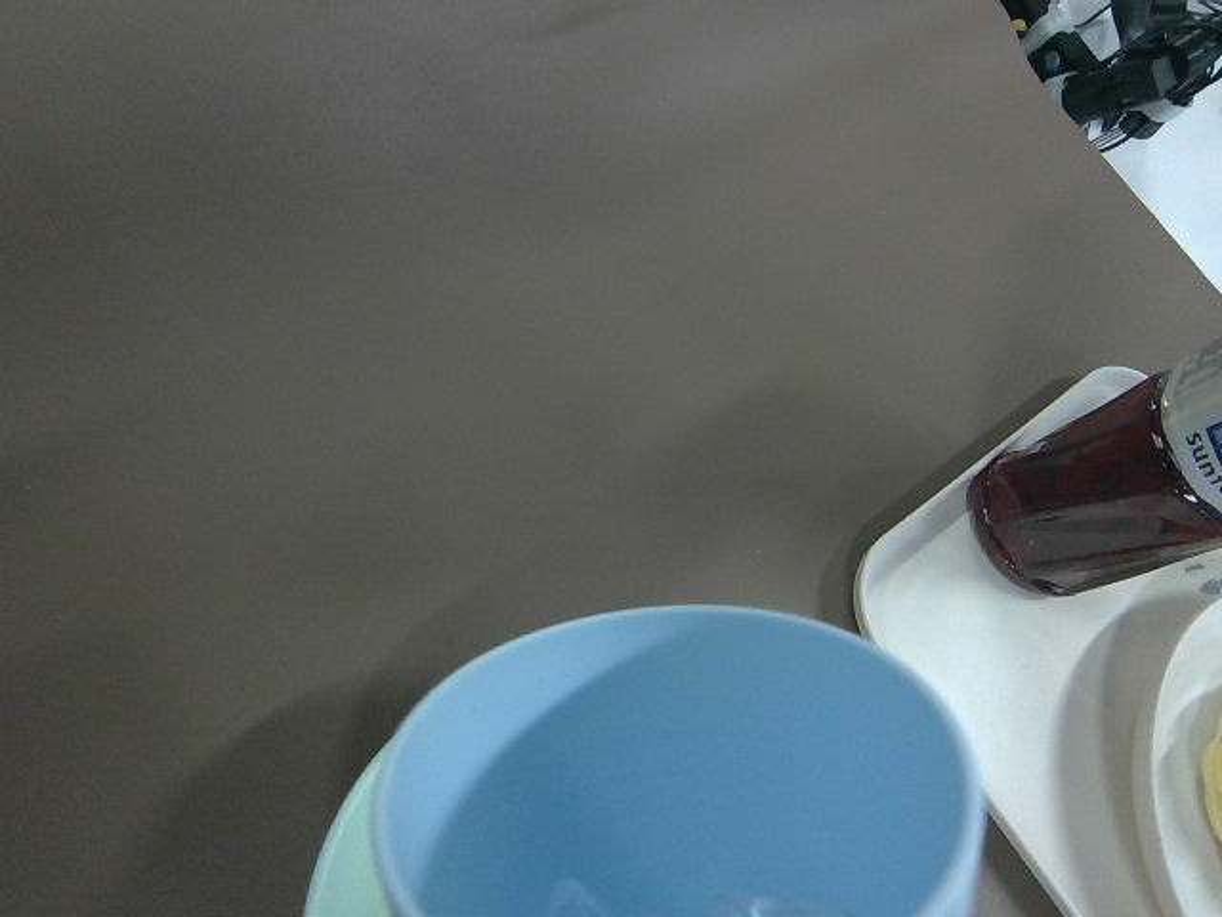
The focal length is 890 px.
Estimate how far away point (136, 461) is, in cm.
30.1
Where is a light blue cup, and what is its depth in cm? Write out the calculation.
Pixel: (694, 759)
Endpoints: (386, 761), (972, 761)
Span in pixels = 972 - 386 = 586 px
Actual span ~ 10.7 cm
Distance from the camera = focal length * actual span / span in pixels = 890 * 10.7 / 586 = 16.3 cm
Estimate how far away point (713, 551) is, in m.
0.349
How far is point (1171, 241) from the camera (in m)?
0.501
